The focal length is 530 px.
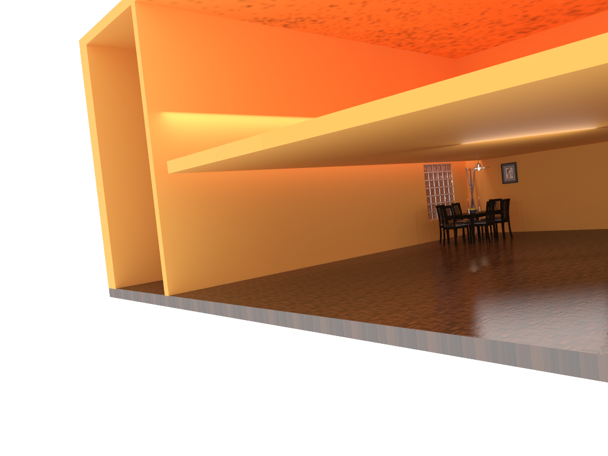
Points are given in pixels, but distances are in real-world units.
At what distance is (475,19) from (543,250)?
4545mm

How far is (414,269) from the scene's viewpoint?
766 centimetres

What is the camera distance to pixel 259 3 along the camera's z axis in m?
7.94

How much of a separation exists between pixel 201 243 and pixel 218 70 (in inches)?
107

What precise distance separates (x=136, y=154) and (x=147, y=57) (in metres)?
2.36

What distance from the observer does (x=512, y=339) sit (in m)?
3.70

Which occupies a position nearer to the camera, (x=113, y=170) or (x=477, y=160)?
(x=113, y=170)

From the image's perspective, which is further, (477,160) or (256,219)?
(477,160)

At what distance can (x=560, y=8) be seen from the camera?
31.6ft

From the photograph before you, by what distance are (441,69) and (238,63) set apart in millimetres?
5705

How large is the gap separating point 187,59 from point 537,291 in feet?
19.1

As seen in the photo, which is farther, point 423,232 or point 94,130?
point 423,232

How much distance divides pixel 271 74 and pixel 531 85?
609 cm

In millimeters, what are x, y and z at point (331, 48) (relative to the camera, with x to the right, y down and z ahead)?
(519, -3376, 9896)

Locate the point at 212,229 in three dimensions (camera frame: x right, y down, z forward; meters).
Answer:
(-1.40, 0.02, 8.10)

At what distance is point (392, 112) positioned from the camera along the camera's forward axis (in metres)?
4.20

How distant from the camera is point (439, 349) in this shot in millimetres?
4095

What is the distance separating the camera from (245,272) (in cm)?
846

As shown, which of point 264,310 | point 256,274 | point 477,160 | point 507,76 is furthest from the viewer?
point 477,160

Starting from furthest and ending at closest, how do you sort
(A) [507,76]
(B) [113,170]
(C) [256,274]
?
1. (B) [113,170]
2. (C) [256,274]
3. (A) [507,76]

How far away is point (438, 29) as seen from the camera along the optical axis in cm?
1014

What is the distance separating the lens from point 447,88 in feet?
12.5

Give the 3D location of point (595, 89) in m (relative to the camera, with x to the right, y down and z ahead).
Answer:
(2.15, -1.02, 3.88)
